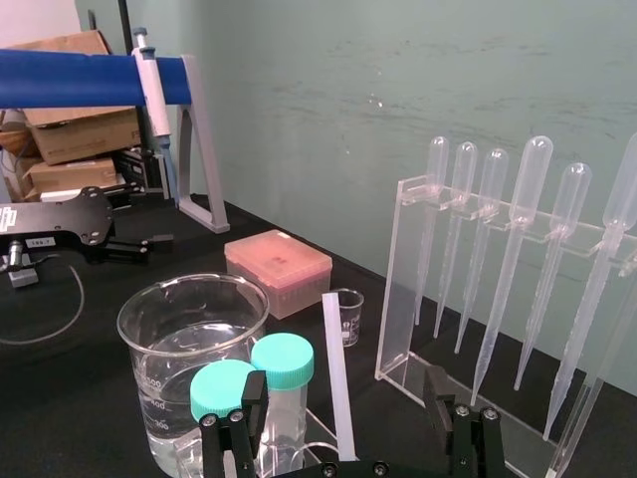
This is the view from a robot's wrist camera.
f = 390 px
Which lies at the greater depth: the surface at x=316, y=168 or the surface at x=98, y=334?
My answer is the surface at x=316, y=168.
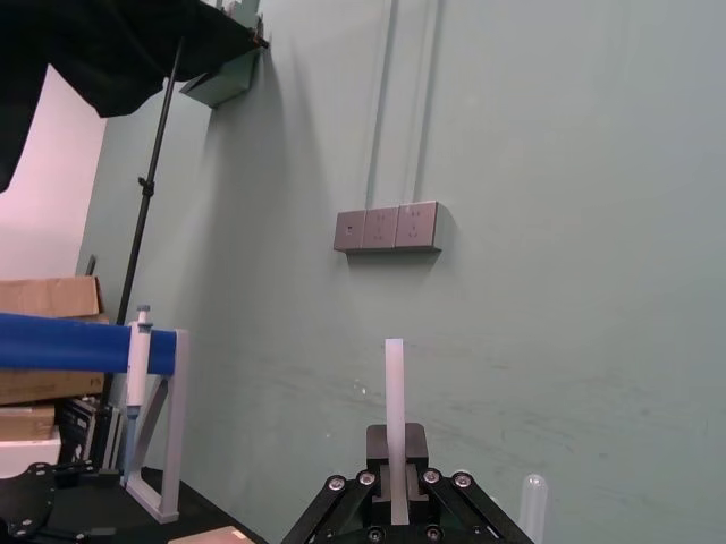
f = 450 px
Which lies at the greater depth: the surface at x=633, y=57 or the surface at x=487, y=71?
My answer is the surface at x=487, y=71.
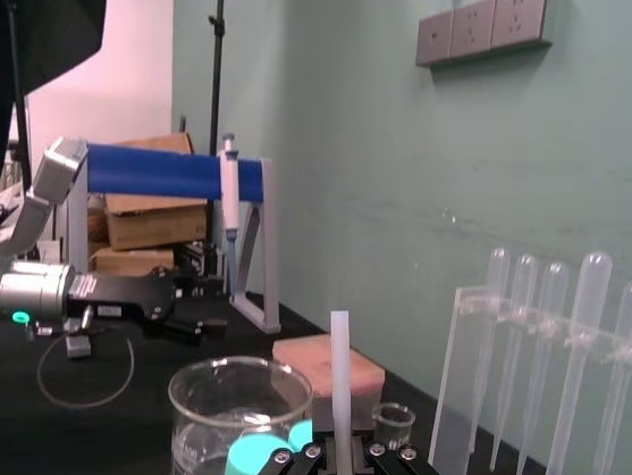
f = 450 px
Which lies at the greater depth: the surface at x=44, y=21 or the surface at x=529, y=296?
My answer is the surface at x=44, y=21.
